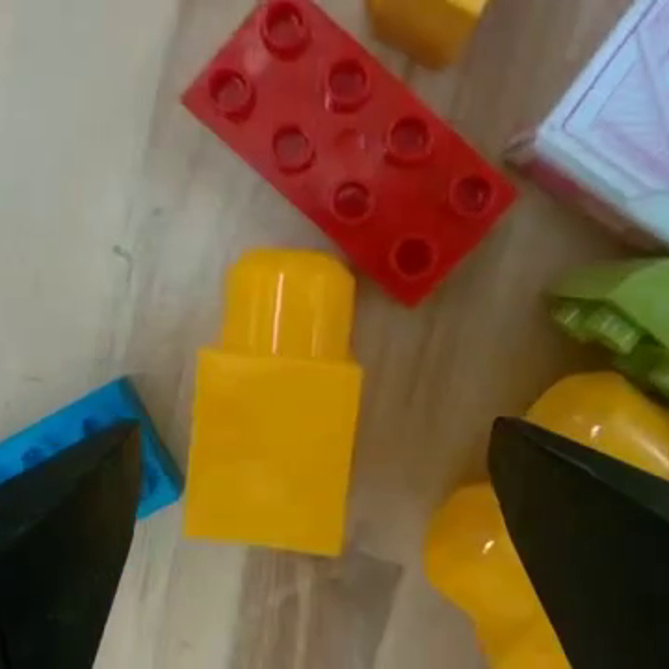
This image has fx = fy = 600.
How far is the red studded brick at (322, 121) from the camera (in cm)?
11.8
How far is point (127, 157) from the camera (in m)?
0.142
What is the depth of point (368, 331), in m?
0.142
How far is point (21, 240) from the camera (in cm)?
14.6
